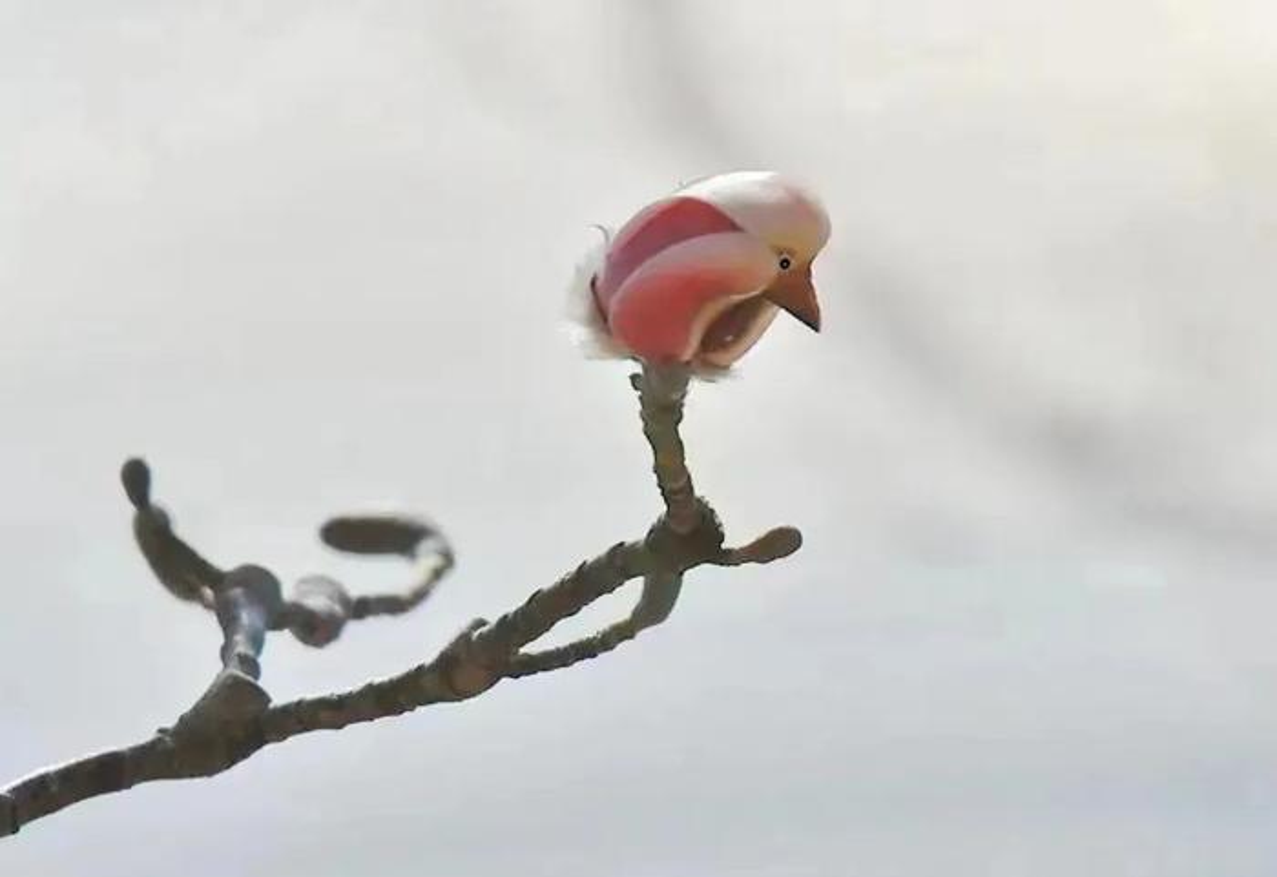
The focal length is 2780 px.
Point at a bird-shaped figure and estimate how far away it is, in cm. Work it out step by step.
Location: (705, 272)
Edge pixels: (588, 329), (825, 214)
Size in pixels = √((825 − 588)² + (329 − 214)²) = 263 px
Actual size ≈ 7.0 cm
Depth = focal length × actual size ÷ size in pixels = 2780 × 7.0 ÷ 263 = 74.0 cm
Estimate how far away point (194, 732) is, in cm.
84.7
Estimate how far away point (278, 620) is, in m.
0.938
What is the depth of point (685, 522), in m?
0.773
